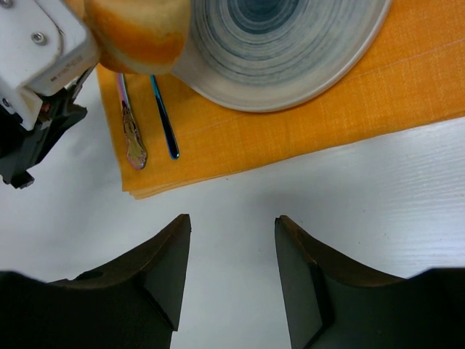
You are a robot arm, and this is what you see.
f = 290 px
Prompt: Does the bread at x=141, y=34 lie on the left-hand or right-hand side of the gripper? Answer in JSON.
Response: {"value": "left"}

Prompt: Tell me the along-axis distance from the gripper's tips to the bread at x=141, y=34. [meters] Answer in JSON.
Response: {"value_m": 0.082}

